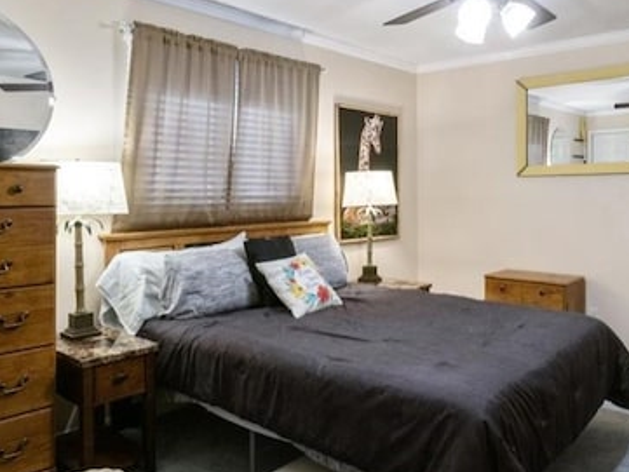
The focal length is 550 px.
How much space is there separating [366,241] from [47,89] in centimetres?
258

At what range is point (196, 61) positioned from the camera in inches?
135

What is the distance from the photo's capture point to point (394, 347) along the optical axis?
94.6 inches

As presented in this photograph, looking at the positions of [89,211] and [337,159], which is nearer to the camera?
[89,211]

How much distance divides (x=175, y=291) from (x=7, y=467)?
1004 millimetres

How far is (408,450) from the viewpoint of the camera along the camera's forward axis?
1.89m

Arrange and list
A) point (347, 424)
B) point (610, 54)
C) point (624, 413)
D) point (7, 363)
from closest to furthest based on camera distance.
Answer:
point (347, 424)
point (7, 363)
point (624, 413)
point (610, 54)

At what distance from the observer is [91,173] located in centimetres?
276

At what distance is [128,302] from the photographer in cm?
304

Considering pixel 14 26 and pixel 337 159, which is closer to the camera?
pixel 14 26

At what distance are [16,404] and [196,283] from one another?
37.4 inches

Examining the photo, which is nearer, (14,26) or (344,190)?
(14,26)

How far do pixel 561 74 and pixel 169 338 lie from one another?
134 inches

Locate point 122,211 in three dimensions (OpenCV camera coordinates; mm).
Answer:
(-916, -125, 2825)

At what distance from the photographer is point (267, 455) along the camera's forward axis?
2878 millimetres

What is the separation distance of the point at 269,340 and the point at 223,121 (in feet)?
5.37

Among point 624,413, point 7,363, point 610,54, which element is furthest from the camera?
point 610,54

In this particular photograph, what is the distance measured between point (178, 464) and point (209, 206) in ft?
4.90

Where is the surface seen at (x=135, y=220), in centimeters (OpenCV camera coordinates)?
(-101, -10, 331)

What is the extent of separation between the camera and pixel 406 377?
2028mm

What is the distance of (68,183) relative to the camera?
2720 millimetres

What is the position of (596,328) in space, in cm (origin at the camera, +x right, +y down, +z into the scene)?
(146, 48, 269)

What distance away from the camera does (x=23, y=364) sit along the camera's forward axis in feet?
8.10
